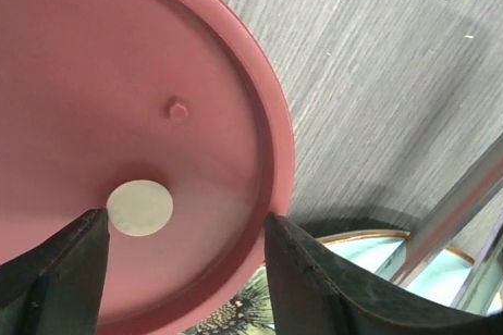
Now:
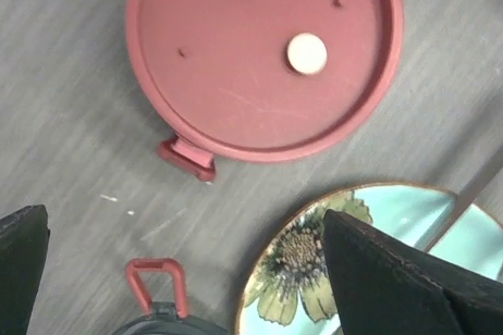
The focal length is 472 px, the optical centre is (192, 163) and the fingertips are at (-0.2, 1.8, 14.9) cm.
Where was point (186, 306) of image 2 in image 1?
out of view
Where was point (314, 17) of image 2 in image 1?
[136, 143]
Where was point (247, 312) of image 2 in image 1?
out of view
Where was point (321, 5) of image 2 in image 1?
[144, 121]
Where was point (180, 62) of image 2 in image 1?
out of view
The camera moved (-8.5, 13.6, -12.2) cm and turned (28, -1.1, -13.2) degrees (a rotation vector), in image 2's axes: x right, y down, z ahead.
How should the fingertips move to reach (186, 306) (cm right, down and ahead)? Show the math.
Match in image 1: out of view, so can't triangulate
Estimated depth: about 26.6 cm
Right of the camera = (x - centre x) * depth / focal length = (186 - 192) * 26.6 / 472 = -0.3 cm
Down from the camera = (y - centre y) * depth / focal length = (306 - 163) * 26.6 / 472 = 8.1 cm
From the fingertips = (right, down, depth) - fingertips = (-0.3, 8.1, 26.6) - (-0.2, 1.8, 14.9) = (-0.1, 6.3, 11.7) cm
Is that point where the fingertips would close? no
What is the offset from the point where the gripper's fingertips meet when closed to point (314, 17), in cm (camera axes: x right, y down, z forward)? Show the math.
Match in image 1: (136, 143)
Lens distortion: small
With the camera's turn undone = (136, 143) rotated by (-28, 1.1, 13.2) degrees = (118, 373)
Disparity in y = 373 - 17 = 356 px
Pixels from centre = 373 - 163 = 210 px
Depth = (focal length * move down - pixels from centre * move ahead) / disparity = (472 * 13.6 - 210 * (-12.2)) / 356 = (6419.2 - (-2562)) / 356 = 8981.2 / 356 = 25.2 cm
Right of the camera = (x - centre x) * depth / focal length = (314 - 192) * 25.2 / 472 = 6.5 cm
Down from the camera = (y - centre y) * depth / focal length = (17 - 163) * 25.2 / 472 = -7.8 cm
From the fingertips = (right, down, depth) - fingertips = (6.5, -7.8, 25.2) - (-0.2, 1.8, 14.9) = (6.7, -9.6, 10.3) cm
Is that point where the fingertips would close? no
